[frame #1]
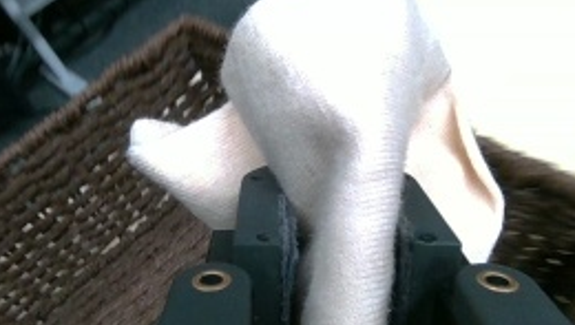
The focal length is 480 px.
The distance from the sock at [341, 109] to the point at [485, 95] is 0.30 metres.
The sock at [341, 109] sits 0.08 metres from the camera.
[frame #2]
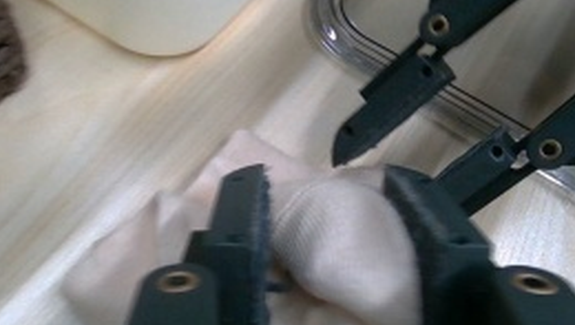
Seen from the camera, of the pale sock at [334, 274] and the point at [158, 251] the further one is the point at [158, 251].
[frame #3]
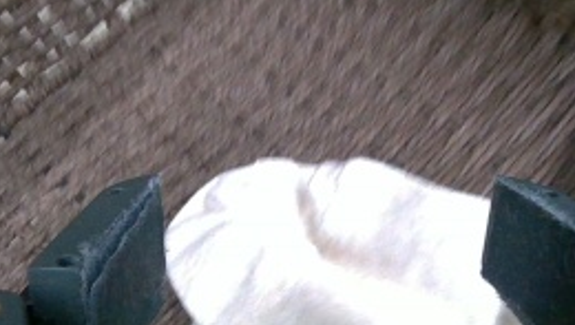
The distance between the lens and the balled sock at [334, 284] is 0.17 metres.
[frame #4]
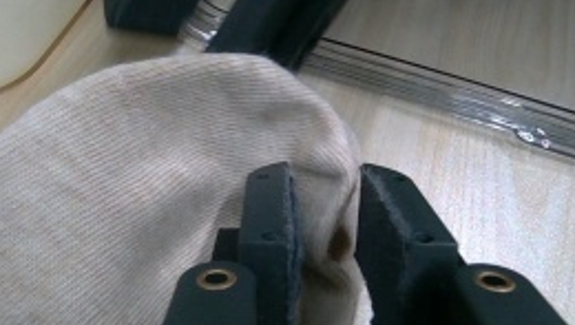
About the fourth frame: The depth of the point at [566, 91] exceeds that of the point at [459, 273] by 0.10 metres.
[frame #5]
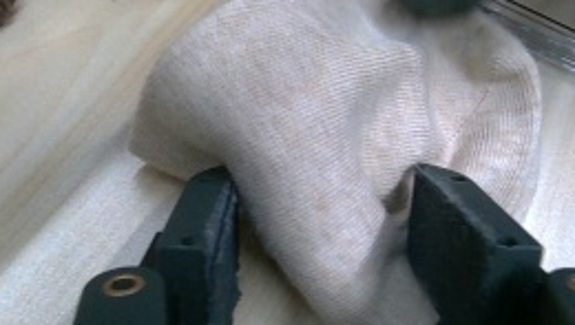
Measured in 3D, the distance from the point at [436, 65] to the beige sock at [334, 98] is 0.03 metres.
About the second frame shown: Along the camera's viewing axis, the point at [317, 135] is 0.17 metres out.
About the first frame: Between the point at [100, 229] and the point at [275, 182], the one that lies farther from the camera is the point at [100, 229].
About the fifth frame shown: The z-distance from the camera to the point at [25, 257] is 0.10 metres.
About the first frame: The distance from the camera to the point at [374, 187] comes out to 0.08 metres.
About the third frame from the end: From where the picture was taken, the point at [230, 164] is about 0.21 metres away.
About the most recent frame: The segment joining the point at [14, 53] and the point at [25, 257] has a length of 0.06 metres.
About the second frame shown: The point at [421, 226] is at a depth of 0.08 metres.
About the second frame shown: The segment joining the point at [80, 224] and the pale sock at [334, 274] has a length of 0.09 metres.
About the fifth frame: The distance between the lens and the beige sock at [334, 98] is 0.09 metres.
